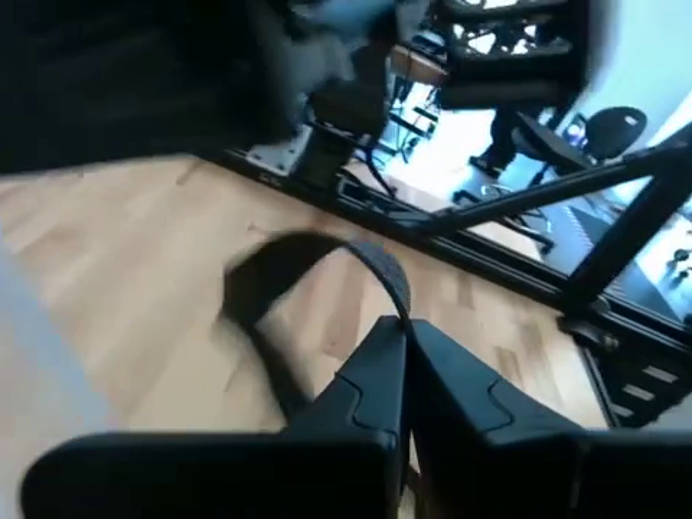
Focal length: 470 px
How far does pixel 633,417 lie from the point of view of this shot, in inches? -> 26.3 in
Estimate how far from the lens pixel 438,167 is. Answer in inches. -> 125.8 in
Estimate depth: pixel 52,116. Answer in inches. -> 3.3 in
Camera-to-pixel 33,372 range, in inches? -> 11.2 in
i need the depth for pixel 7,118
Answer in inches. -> 3.1 in
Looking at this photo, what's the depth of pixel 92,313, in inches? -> 13.0 in
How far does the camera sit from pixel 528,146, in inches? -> 101.8 in
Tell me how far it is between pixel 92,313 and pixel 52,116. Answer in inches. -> 11.2 in
